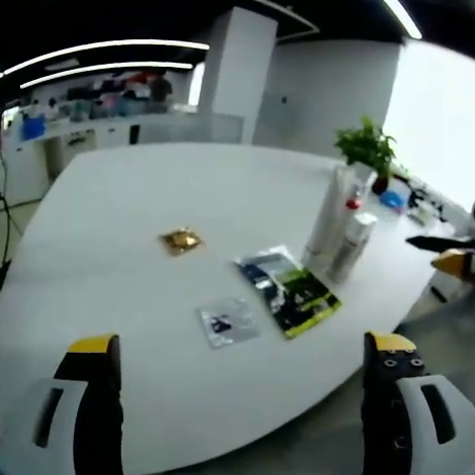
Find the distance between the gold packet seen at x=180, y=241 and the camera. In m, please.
Looks like 0.367 m.
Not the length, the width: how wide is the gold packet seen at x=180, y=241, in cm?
The gold packet seen at x=180, y=241: about 6.1 cm.
